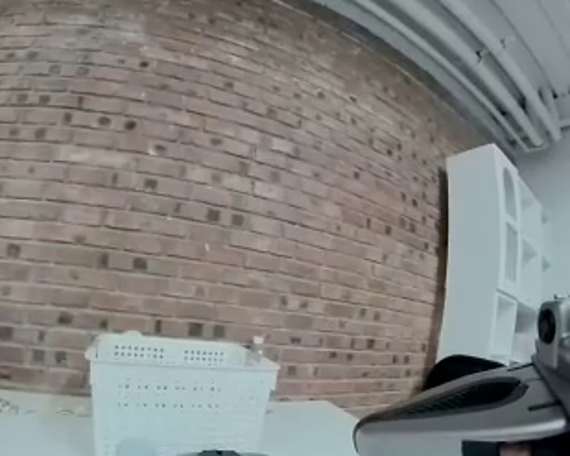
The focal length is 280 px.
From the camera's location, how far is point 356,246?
3.632ft

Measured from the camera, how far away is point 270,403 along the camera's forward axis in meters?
0.802

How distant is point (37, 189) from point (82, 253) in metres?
0.234

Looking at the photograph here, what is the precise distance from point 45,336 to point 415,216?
1516 millimetres

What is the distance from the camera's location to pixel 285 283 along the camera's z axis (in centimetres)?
92.2

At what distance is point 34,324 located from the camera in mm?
524

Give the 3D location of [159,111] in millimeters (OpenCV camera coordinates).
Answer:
(-369, -384, 835)

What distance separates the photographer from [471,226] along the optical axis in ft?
4.169

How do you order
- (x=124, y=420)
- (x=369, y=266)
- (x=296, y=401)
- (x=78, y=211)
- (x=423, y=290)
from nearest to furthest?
(x=124, y=420) → (x=78, y=211) → (x=296, y=401) → (x=369, y=266) → (x=423, y=290)

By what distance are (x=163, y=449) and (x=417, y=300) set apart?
1.228 meters

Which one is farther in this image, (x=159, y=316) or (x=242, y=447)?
(x=159, y=316)

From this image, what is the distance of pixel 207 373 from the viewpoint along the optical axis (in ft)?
1.303

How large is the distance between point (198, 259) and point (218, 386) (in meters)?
0.455

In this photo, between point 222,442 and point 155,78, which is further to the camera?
point 155,78

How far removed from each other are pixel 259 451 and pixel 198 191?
2.404ft

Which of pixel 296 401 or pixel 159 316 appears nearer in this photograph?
pixel 159 316

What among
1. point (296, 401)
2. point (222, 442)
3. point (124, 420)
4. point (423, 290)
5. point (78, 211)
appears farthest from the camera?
point (423, 290)

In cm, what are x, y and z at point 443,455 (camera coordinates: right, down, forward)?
(7.0, 8.2, 8.4)

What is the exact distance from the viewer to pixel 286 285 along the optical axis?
0.923 meters

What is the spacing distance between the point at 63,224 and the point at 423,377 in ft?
5.287

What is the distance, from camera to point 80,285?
614mm

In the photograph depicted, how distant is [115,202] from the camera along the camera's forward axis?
71.2 cm

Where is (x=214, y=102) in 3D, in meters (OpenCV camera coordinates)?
(-0.215, -0.429, 0.934)
